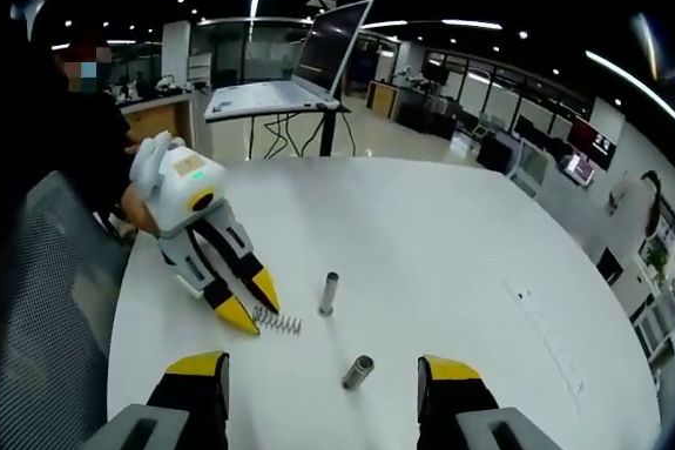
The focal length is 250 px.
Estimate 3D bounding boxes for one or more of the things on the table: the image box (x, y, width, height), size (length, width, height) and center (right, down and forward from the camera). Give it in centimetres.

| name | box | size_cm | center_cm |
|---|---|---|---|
| metal cylinder | [342, 355, 32, 35] | [1.4, 1.4, 5.3] | [1.7, 12.8, 18.3] |
| metal cylinder | [318, 271, 21, 46] | [1.3, 1.0, 5.8] | [-1.0, 7.3, 24.4] |

